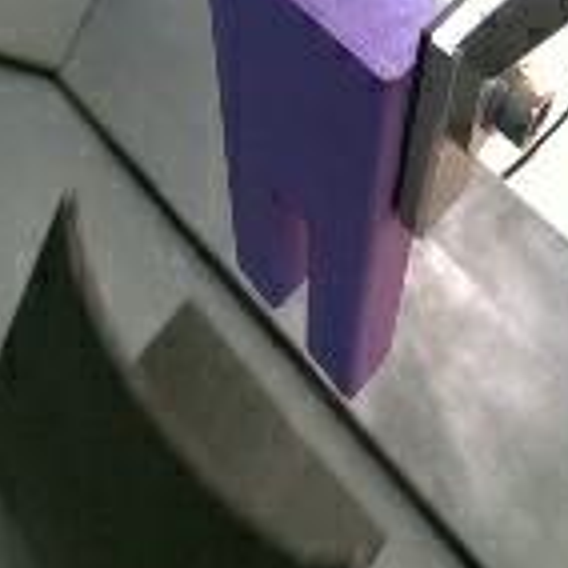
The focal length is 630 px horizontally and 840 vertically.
- Report the point-to-point distance between pixel (x=422, y=146) and pixel (x=118, y=410). (Unit: mm)
- 113 mm
- Pixel (x=422, y=146) and pixel (x=82, y=258): which is further from the camera?
- Looks like pixel (x=82, y=258).
- Report the depth value at pixel (x=118, y=410). (Unit: mm)
- Close to 186 mm.
- How much distance separates the camera from pixel (x=518, y=230), in mm?
- About 459 mm from the camera.
- Does pixel (x=326, y=198) lie farther from the camera than pixel (x=162, y=566)?
- No
